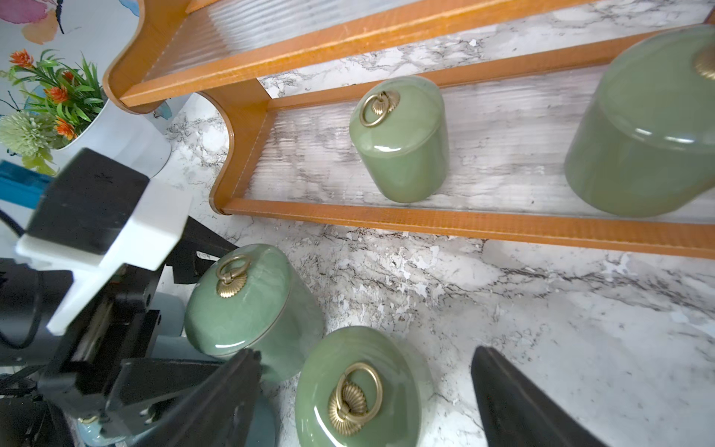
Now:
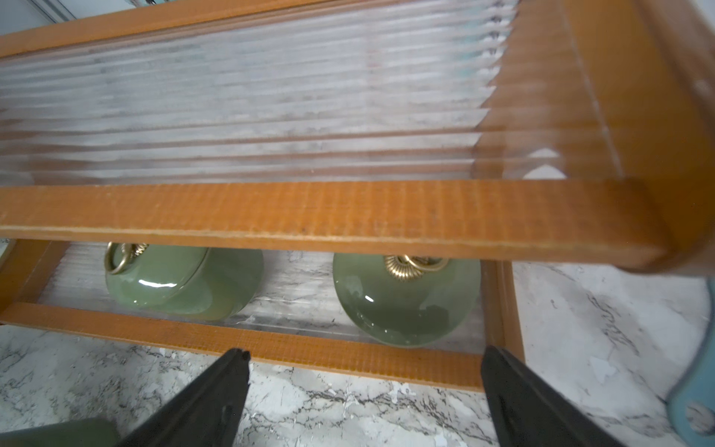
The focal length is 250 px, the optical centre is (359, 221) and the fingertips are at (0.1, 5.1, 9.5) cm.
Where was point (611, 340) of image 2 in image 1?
out of view
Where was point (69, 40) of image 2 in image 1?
out of view
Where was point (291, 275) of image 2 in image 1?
[466, 176]
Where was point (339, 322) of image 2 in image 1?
[528, 209]
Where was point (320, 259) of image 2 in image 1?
[496, 161]
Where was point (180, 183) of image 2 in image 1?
out of view
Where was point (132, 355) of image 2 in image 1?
[323, 239]
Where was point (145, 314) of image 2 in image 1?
[339, 201]
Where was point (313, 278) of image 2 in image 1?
[492, 177]
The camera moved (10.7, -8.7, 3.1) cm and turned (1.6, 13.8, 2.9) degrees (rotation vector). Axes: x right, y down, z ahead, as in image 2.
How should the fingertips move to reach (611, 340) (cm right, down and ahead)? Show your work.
Same point in image 1: out of view, so can't triangulate
Depth ≈ 17.6 cm
Right of the camera ≈ 17.8 cm
Down from the camera ≈ 7.8 cm
From the fingertips = (right, down, depth) - fingertips = (17.8, 7.8, 17.6) - (0.1, 5.1, 9.5) = (17.7, 2.7, 8.1) cm
Between the fingers? no
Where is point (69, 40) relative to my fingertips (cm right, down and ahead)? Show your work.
Same point in image 1: out of view, so can't triangulate
Depth ≈ 15.8 cm
Right of the camera ≈ -18.4 cm
Down from the camera ≈ -10.7 cm
From the fingertips = (right, down, depth) - fingertips = (-18.4, -10.7, 15.8) - (0.1, 5.1, 9.5) = (-18.5, -15.8, 6.3) cm
Between the fingers? no
